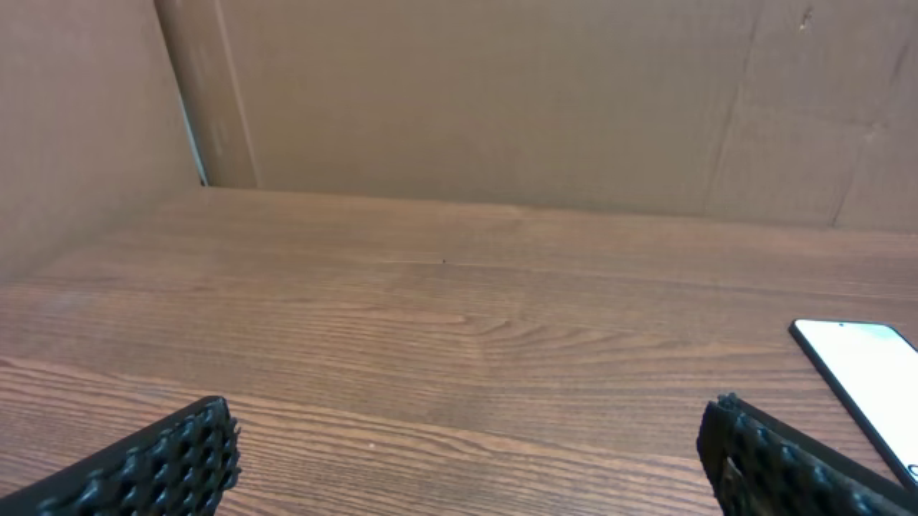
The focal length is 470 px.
Question: Which way should I jog the tool to line it up with the phone, left or right?
Answer: right

Question: gripper pushed 14cm where it points... still short of the phone?
Answer: yep

